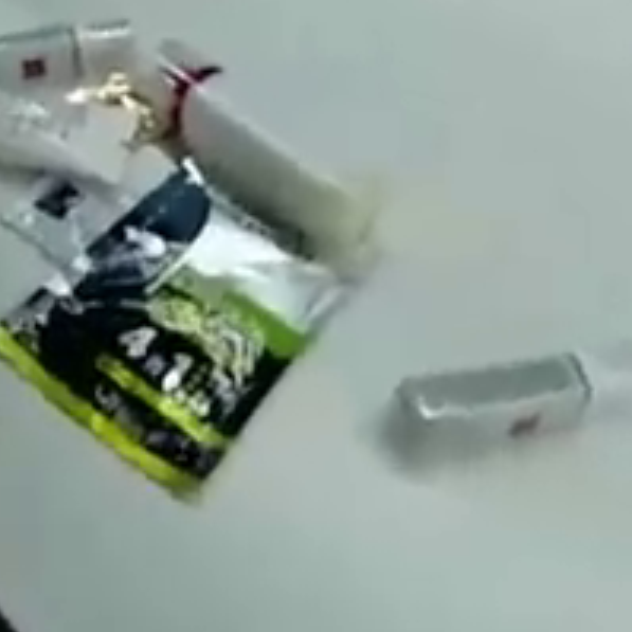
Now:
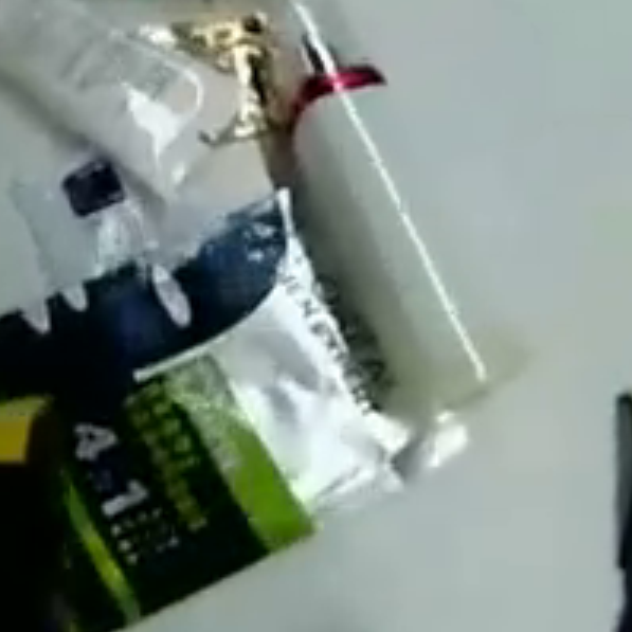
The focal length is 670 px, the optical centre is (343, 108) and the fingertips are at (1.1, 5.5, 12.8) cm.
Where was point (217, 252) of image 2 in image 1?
[162, 207]
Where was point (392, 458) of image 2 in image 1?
[338, 282]
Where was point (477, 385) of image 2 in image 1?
[364, 220]
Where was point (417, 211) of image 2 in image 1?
[278, 133]
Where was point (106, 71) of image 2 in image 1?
[41, 122]
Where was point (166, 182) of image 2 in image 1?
[113, 176]
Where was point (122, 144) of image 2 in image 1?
[72, 162]
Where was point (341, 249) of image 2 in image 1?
[239, 175]
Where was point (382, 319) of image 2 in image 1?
[288, 200]
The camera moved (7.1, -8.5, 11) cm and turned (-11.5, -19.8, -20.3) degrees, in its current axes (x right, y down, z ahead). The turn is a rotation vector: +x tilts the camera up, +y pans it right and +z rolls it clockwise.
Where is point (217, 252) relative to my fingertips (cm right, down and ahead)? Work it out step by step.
Match in image 1: (162, 207)
Lens distortion: small
With the camera's turn undone = (162, 207) rotated by (11.5, 19.8, 20.3) degrees = (395, 46)
Disparity in y = 46 - 252 = -206 px
Pixels from centre = 46 - 108 = -62 px
Depth = (focal length * move down - pixels from centre * move ahead) / disparity = (670 * (-8.5) - (-62) * 11) / (-206) = (-5695 - (-682)) / (-206) = -5013 / (-206) = 24.3 cm
Right of the camera ~ -4.7 cm
Down from the camera ~ 5.4 cm
Offset = (right, down, depth) - fingertips = (-4.7, 5.4, 24.3) - (1.1, 5.5, 12.8) = (-5.8, -0.1, 11.5) cm
Would the fingertips close on that exact spot? no
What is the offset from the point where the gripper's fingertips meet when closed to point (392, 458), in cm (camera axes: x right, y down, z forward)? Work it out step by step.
Match in image 1: (338, 282)
Lens distortion: too large to triangulate
Estimated depth ~ 20.5 cm
Right of the camera ~ 1.7 cm
Down from the camera ~ 11.9 cm
Offset = (right, down, depth) - fingertips = (1.7, 11.9, 20.5) - (1.1, 5.5, 12.8) = (0.6, 6.4, 7.7) cm
Would the fingertips close on that exact spot? no
